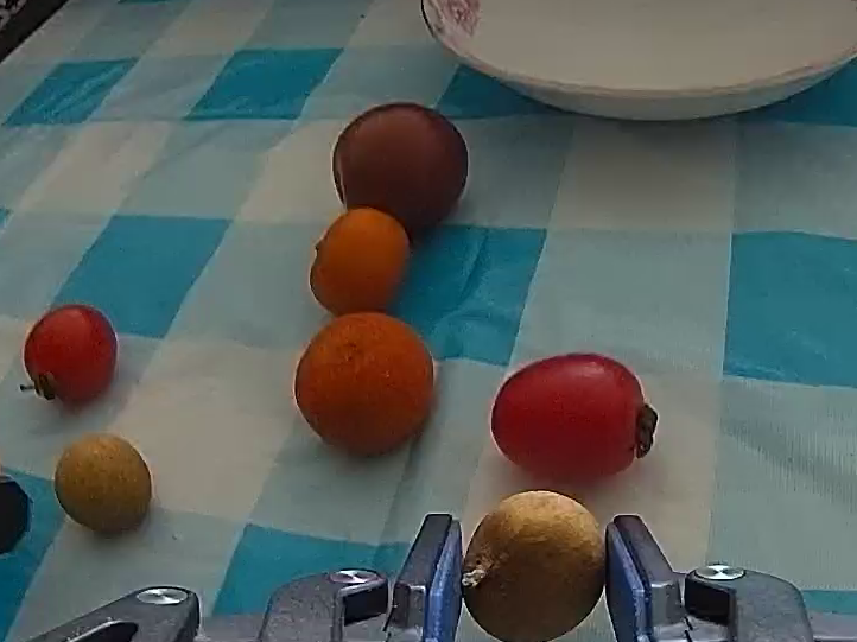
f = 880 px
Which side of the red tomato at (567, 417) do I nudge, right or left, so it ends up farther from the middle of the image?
Left.
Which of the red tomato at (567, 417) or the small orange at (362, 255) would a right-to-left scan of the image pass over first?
The red tomato.
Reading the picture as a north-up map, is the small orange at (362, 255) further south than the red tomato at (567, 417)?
No.
